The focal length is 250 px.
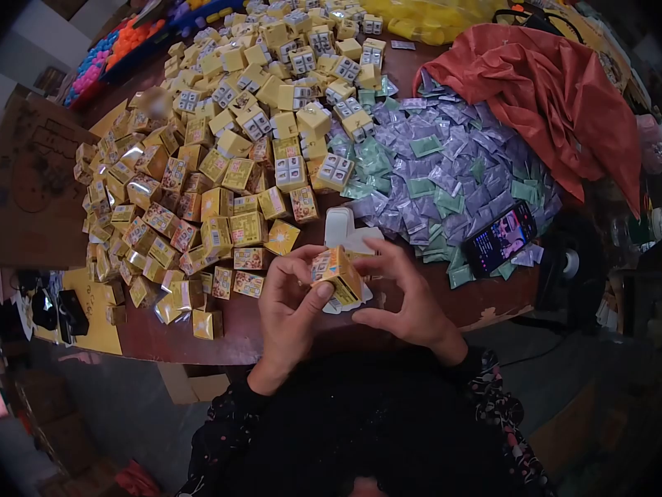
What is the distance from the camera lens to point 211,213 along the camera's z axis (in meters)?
0.361

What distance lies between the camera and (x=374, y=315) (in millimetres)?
275

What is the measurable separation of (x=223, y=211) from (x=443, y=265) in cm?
36.8

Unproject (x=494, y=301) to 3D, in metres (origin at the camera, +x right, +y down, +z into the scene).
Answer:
(0.297, 0.095, 0.383)

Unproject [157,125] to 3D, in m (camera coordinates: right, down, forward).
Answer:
(-0.325, -0.232, 0.351)

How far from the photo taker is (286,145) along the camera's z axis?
0.402 meters

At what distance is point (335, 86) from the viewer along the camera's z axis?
1.281 ft

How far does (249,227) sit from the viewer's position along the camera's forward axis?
361 mm

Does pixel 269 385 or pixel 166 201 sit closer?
pixel 269 385

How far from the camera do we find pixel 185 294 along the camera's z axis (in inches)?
13.20

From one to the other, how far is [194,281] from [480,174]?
1.693 feet

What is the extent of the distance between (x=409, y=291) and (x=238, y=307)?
292 mm

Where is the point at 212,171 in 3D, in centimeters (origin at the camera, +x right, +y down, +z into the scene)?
(-19.6, -12.9, 37.5)

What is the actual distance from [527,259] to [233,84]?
2.033 ft

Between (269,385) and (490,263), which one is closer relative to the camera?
(269,385)

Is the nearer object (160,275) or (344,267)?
(344,267)

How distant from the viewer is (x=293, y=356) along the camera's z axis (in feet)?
0.838

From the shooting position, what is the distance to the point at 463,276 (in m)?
0.391

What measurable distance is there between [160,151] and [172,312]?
11.11 inches

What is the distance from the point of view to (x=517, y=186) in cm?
36.3

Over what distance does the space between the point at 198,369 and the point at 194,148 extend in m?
0.906
